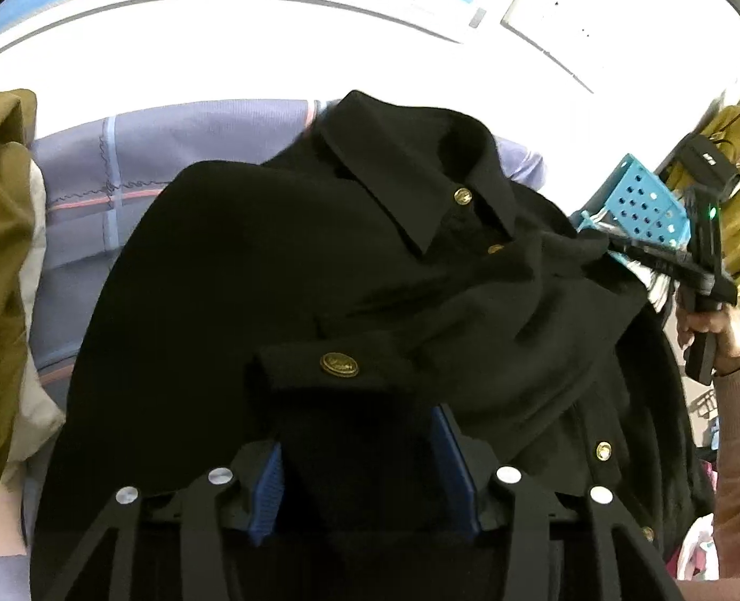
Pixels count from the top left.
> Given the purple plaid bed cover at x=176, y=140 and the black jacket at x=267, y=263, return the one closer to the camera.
black jacket
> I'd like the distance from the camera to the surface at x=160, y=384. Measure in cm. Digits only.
11.4
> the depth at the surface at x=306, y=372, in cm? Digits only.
12.9
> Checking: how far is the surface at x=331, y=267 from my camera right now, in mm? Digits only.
179
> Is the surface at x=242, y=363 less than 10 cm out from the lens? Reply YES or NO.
NO.
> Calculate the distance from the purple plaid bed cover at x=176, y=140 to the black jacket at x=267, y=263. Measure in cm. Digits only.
13.8
